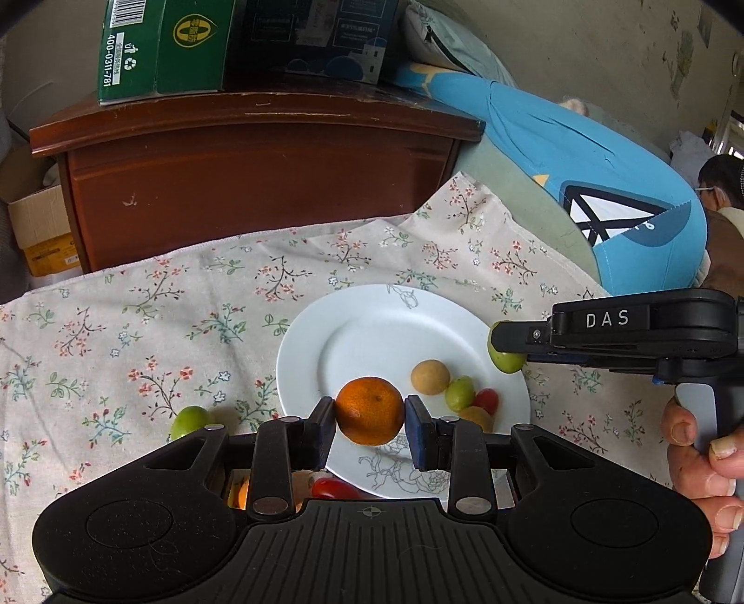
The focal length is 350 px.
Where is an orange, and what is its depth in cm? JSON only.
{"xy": [370, 414], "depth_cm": 13.7}
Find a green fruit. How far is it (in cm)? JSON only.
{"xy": [461, 393], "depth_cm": 24.5}
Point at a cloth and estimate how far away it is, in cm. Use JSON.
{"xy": [104, 355], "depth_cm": 21.9}
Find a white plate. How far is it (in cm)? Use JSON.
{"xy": [365, 330], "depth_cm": 29.7}
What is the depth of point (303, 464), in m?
0.102
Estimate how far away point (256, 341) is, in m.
0.269
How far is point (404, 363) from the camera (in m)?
0.281
